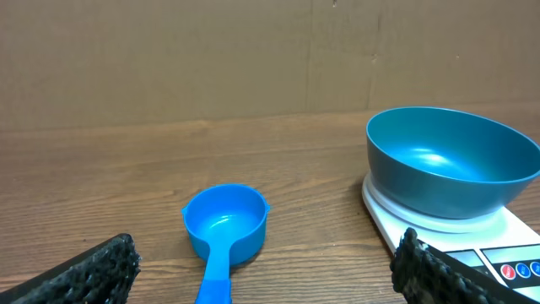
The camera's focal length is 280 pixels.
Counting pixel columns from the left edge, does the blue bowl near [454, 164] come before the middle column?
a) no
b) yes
a
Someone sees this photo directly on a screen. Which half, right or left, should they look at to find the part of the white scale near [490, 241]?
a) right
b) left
a
